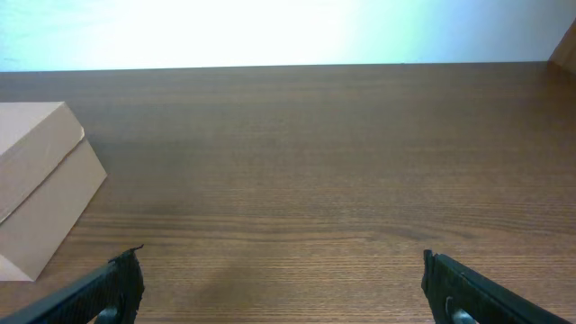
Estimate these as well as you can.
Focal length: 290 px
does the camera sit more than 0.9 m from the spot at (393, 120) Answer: no
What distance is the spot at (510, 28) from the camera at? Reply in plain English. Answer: Close to 0.560 m.
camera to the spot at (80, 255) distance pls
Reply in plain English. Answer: 0.268 m, roughly.
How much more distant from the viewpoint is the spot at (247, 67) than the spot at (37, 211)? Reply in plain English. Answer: Around 0.342 m deeper.
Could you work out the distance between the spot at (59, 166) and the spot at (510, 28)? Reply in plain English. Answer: Approximately 0.757 m.
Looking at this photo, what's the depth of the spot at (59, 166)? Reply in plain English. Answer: I'd say 0.272 m.
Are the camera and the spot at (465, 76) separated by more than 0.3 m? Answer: yes
